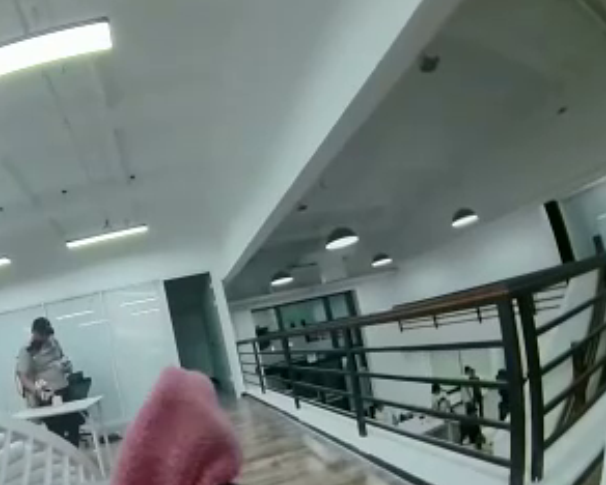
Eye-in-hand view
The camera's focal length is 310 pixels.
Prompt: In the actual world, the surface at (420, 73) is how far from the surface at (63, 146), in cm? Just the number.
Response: 415.2

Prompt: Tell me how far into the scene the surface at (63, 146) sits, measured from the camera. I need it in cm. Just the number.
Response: 300.2

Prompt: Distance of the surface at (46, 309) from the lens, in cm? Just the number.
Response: 395.8

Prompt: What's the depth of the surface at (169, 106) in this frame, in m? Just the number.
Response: 3.278

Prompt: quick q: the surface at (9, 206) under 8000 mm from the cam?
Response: yes

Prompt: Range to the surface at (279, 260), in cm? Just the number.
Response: 726.7

